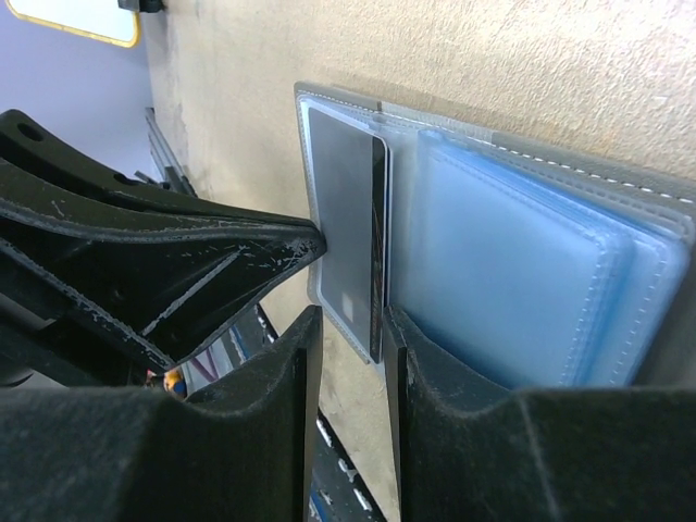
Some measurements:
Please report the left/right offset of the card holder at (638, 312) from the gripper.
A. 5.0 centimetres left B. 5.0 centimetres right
B. 5.0 centimetres right
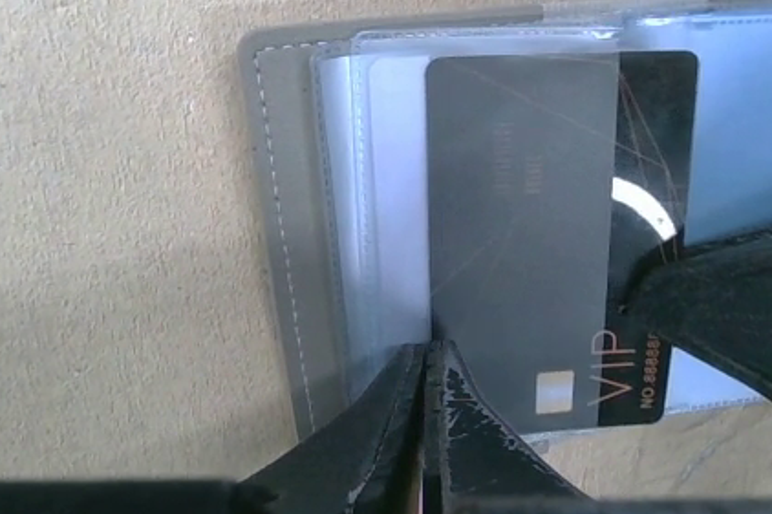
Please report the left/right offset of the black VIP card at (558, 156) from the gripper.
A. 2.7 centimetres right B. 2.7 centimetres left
A. 2.7 centimetres right
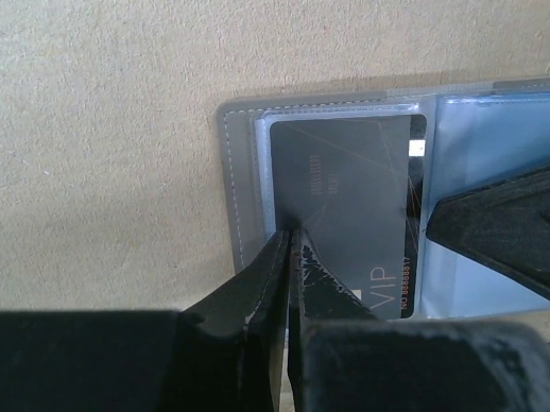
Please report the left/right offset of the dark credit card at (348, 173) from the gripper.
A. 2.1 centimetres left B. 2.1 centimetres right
B. 2.1 centimetres right
